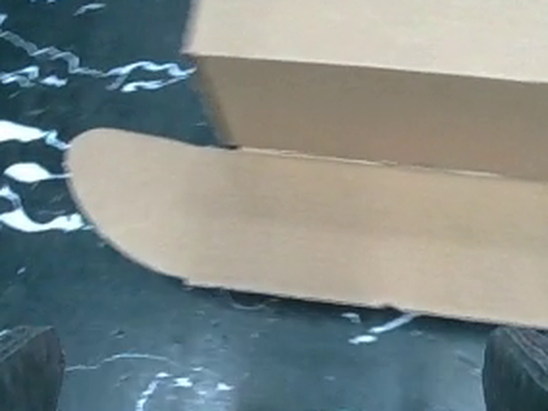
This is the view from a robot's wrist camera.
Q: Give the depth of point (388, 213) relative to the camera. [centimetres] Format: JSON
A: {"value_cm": 24.6}
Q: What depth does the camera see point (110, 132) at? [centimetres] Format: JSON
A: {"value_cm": 26.7}
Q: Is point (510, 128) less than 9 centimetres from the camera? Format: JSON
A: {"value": false}
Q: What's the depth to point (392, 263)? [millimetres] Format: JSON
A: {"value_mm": 241}
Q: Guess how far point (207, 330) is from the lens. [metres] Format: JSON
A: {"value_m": 0.248}
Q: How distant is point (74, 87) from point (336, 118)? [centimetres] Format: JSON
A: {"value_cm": 11.0}
